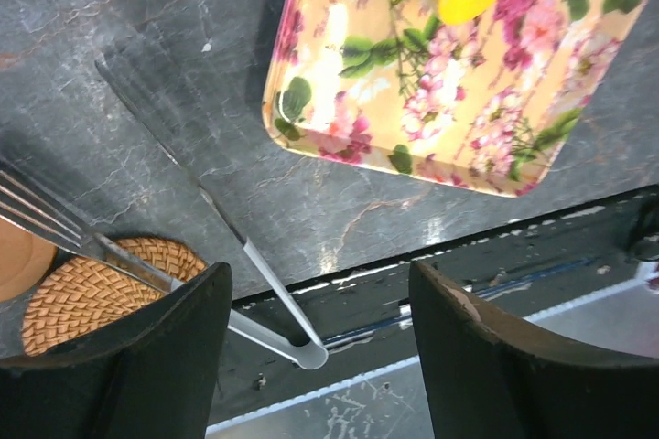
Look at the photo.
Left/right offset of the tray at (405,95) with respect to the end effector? 5.1 centimeters to the right
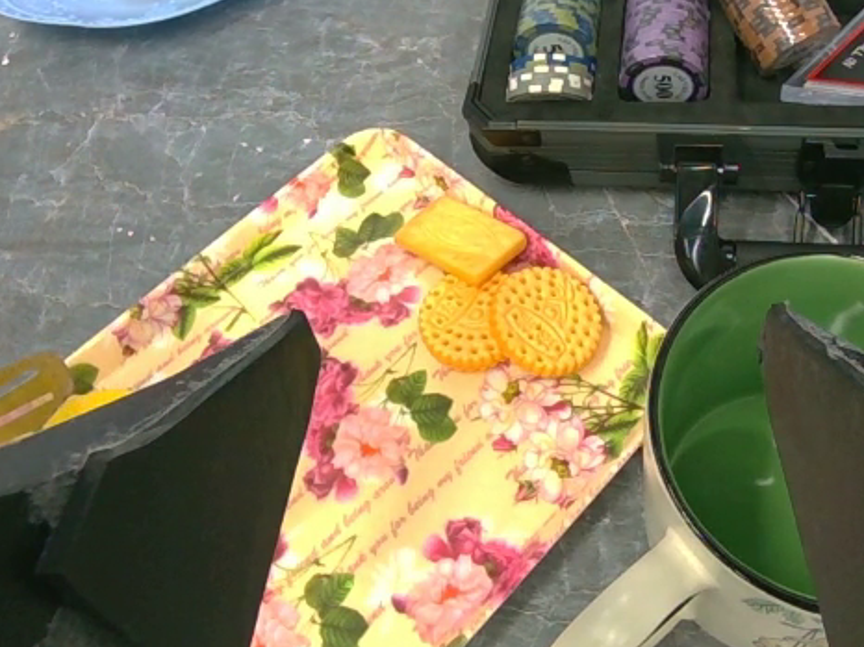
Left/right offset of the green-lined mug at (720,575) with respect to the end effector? 4.6 centimeters to the right
